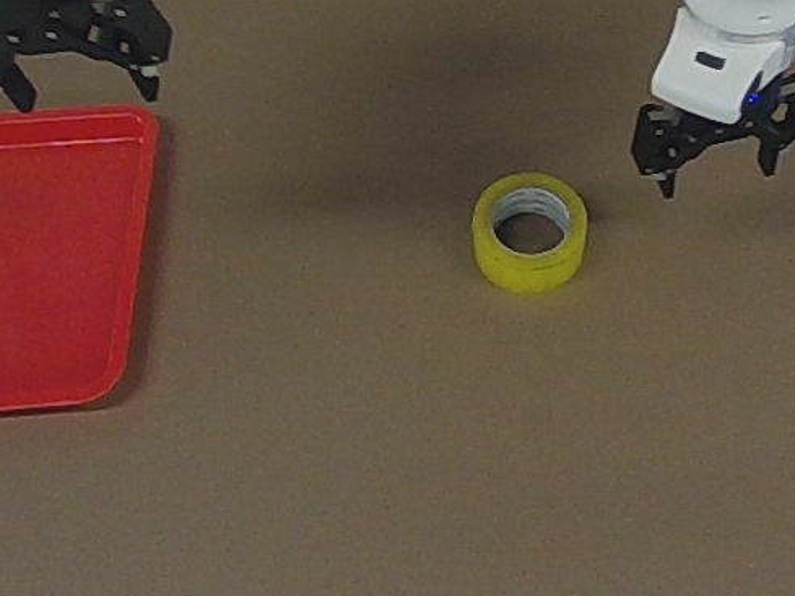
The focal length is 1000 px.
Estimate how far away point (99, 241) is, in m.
0.994
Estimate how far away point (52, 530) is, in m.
0.836
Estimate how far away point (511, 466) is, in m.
0.876
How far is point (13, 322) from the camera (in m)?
0.943
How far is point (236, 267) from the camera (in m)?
0.987
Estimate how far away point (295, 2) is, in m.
1.203
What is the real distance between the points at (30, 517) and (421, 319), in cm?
37.0
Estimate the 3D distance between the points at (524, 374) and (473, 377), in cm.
4.7
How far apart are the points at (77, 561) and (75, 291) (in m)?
0.255
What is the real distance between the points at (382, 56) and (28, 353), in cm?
47.8
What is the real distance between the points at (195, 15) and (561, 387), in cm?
62.6
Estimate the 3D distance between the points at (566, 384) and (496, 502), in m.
0.125
